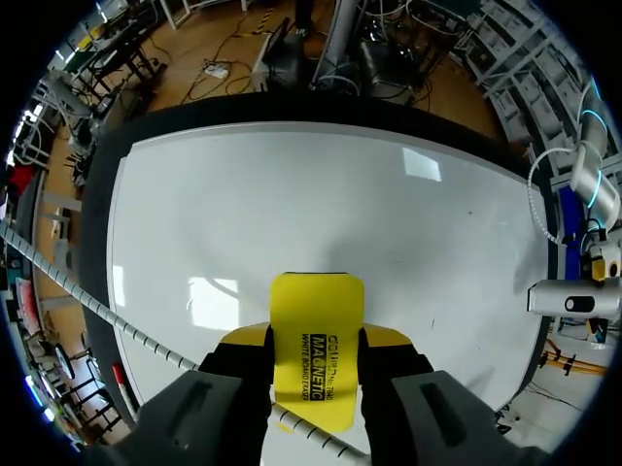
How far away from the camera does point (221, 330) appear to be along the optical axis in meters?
0.190

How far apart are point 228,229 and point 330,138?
154 millimetres

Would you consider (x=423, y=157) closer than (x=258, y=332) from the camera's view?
No

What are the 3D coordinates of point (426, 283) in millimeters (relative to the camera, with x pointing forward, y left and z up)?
(214, -130, -55)

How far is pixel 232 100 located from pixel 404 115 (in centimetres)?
24.3

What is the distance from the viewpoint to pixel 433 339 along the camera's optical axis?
20.9 cm

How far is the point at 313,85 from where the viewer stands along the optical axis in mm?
761

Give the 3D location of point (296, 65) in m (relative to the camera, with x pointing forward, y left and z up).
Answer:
(0.734, 0.094, 0.841)

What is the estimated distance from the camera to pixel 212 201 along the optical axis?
20.2 cm

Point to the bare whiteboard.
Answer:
[292,204]

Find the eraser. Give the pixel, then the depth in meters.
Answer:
(316, 340), 0.091 meters

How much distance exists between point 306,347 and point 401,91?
46.97 inches

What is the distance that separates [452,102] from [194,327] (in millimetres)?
2009

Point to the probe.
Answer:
[573,299]

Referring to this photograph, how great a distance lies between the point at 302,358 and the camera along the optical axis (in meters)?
0.089

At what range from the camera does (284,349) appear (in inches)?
3.54

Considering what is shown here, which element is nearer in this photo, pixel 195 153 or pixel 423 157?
pixel 195 153

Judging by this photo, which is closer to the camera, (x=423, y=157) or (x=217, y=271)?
(x=217, y=271)

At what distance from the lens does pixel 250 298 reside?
0.197 metres

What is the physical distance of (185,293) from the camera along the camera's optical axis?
0.190m
